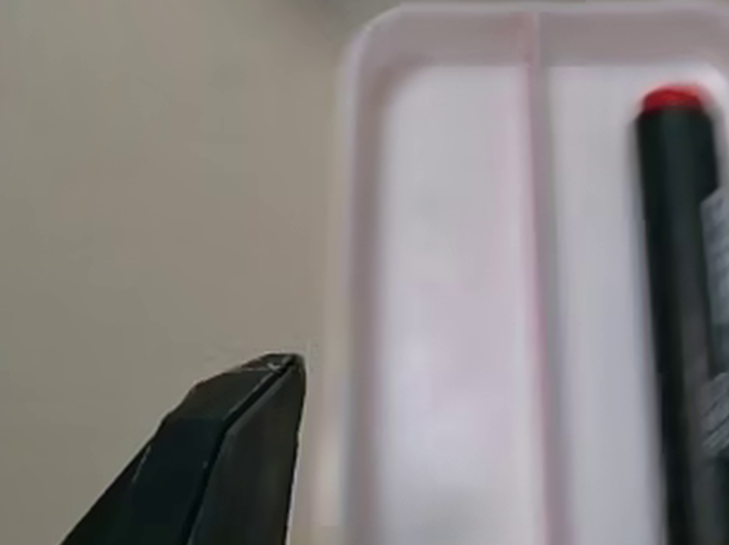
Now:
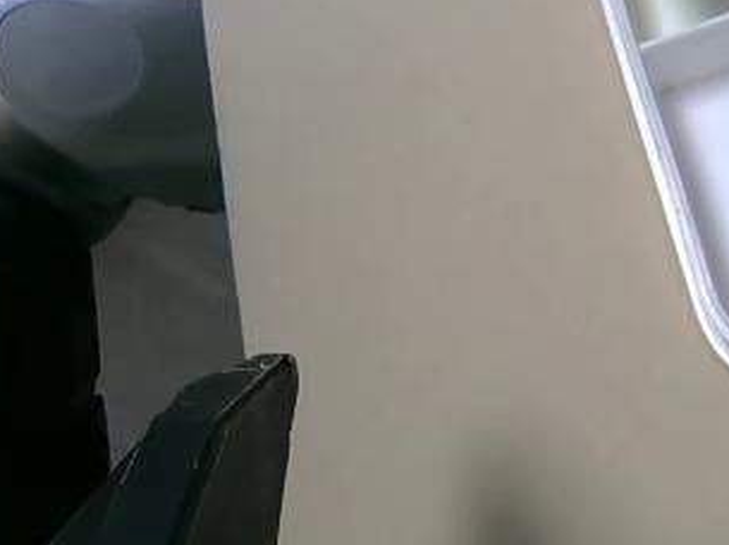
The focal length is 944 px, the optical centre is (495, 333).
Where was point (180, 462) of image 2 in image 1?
on the gripper
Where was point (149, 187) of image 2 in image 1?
out of view
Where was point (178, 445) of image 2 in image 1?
on the gripper
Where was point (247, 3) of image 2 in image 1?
out of view
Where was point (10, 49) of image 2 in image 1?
out of view
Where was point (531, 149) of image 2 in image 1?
out of view
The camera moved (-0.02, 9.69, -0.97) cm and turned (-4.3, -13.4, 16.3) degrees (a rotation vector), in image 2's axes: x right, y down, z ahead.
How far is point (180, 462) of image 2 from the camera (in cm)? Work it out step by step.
Match in image 1: it moves with the camera, so can't triangulate
Depth ≈ 9.1 cm
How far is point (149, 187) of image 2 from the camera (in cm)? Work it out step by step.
Match in image 1: out of view, so can't triangulate
Depth ≈ 39.6 cm
